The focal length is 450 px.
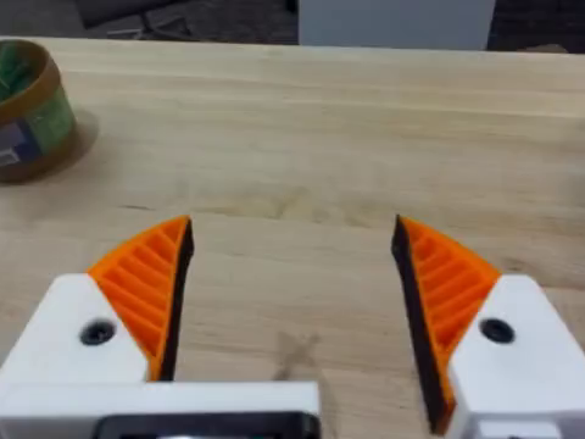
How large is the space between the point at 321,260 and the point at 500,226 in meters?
0.14

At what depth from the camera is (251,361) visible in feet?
0.95

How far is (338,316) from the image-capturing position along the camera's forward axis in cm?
30.2

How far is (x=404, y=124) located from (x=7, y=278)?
34.5 cm

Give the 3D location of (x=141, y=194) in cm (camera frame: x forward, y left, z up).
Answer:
(37.3, 12.7, 2.1)

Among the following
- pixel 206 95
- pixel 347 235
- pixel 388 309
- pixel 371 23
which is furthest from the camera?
pixel 371 23

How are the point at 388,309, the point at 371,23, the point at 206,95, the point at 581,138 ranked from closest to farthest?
the point at 388,309 < the point at 581,138 < the point at 206,95 < the point at 371,23

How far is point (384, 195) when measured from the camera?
0.36 m

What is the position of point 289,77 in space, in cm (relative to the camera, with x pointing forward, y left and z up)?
(44.4, 0.3, 14.2)

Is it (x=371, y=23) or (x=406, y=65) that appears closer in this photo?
(x=406, y=65)

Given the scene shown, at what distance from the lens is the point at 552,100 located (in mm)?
402

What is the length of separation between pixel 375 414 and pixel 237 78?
0.33 m

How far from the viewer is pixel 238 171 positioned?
0.38 metres

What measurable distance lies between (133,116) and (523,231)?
354 millimetres

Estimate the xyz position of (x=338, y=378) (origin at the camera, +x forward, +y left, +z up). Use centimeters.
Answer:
(27.9, -2.8, -9.9)

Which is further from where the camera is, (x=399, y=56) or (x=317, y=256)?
(x=399, y=56)

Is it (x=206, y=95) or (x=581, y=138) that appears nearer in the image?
(x=581, y=138)

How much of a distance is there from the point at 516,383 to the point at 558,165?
31.6cm

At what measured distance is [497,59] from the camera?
43.9 cm

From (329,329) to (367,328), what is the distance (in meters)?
0.03

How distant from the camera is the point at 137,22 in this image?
1.76 m

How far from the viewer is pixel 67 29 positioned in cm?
181.8

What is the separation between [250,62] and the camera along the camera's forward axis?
0.46 meters
